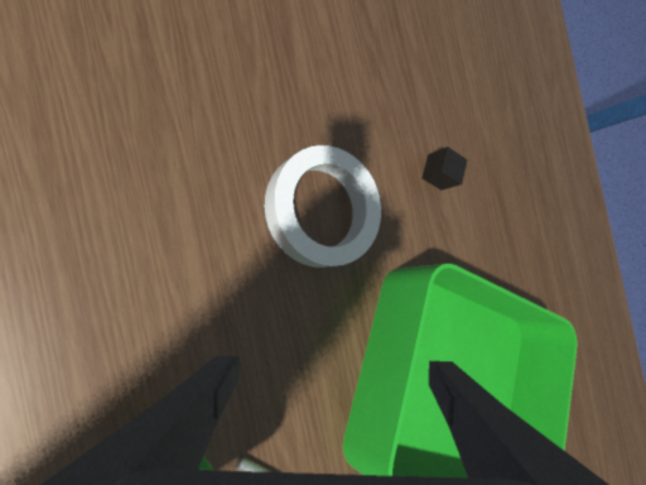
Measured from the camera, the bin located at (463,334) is 469 mm away.
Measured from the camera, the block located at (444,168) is 444 mm away.
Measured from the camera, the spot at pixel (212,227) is 352 mm away.
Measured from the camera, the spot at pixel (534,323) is 492 mm away.
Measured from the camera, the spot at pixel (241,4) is 386 mm away.
